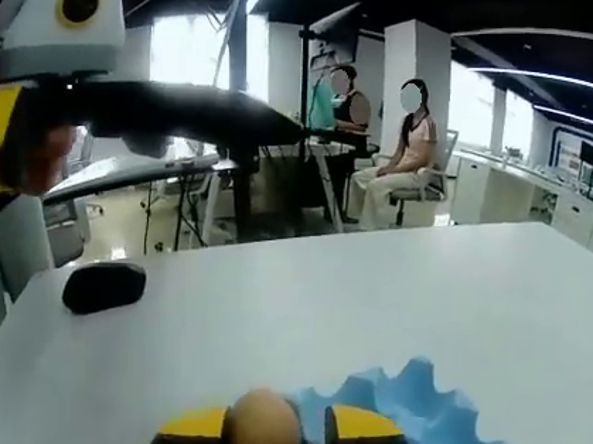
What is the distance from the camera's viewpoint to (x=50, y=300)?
245 mm

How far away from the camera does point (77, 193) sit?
0.324 m

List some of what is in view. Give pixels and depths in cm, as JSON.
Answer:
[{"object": "white worktop", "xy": [503, 303], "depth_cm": 28.6}]

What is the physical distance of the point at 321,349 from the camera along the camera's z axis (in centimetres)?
21.9

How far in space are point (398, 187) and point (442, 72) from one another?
308.0 centimetres

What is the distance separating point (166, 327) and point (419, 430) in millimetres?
216

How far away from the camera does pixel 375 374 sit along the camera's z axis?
15.8cm

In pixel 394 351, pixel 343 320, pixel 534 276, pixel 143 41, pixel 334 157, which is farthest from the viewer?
pixel 143 41

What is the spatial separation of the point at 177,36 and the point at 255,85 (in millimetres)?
1364

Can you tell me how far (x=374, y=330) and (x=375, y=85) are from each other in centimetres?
489.6

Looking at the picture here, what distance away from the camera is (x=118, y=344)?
0.203 meters

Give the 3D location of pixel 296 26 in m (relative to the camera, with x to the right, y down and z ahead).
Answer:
(0.046, -3.024, 3.834)

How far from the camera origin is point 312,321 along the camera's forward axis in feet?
0.830

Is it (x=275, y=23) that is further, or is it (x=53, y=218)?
(x=275, y=23)

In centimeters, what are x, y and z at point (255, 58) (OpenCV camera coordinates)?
(-54.7, -239.2, 381.7)

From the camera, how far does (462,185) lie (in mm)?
2735

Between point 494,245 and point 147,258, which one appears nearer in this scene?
point 147,258

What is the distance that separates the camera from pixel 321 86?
1501 millimetres
